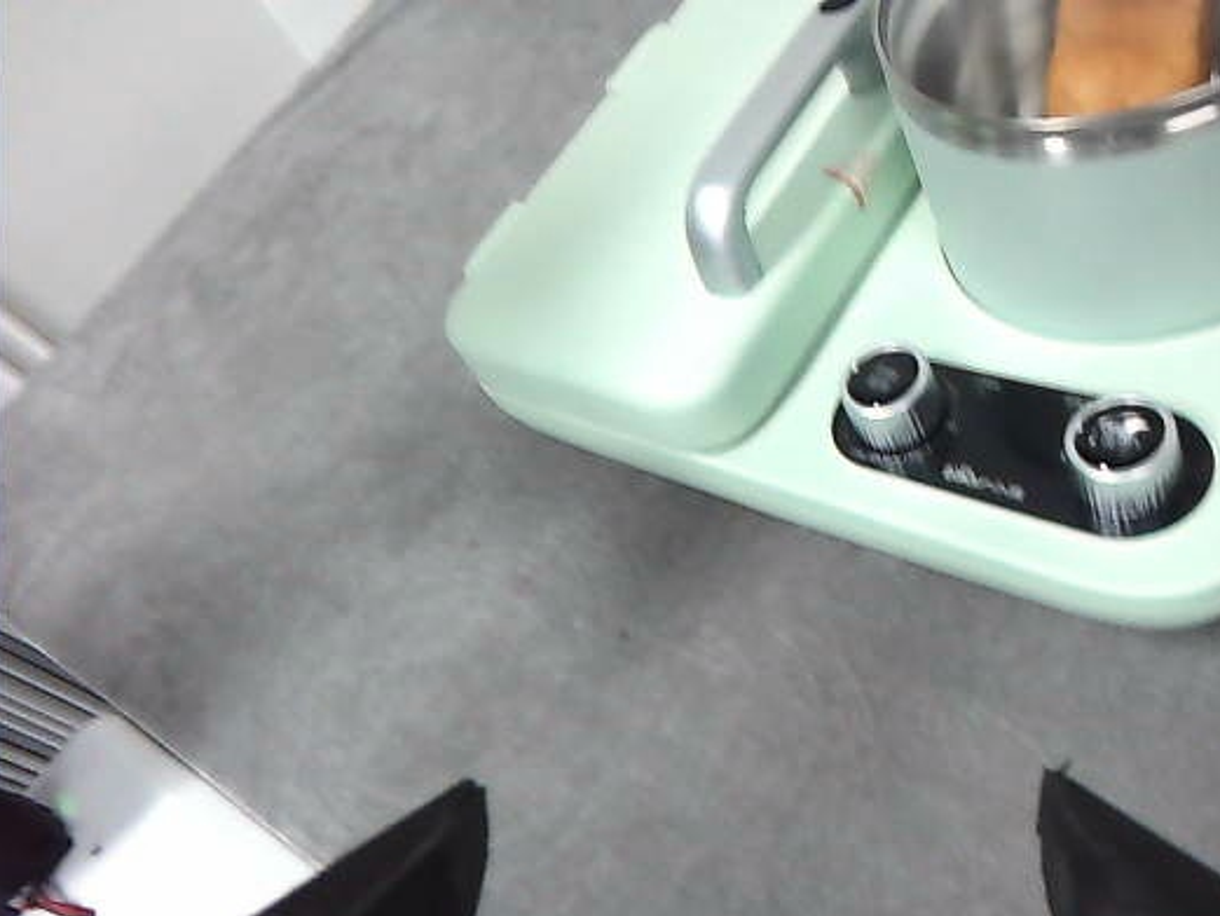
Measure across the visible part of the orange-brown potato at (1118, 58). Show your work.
Real size ≈ 4.5 cm
Endpoints: (1052, 58), (1204, 58)
Apparent size = 1204 - 1052 = 152 px
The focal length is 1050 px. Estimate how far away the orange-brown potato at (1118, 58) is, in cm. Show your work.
Depth = focal length * real size / apparent size = 1050 * 4.5 / 152 = 31.1 cm
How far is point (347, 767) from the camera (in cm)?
46.8
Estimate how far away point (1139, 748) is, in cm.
34.7
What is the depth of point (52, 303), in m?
1.33
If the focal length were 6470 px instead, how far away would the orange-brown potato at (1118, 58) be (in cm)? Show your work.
Depth = focal length * real size / apparent size = 6470 * 4.5 / 152 = 191.5 cm
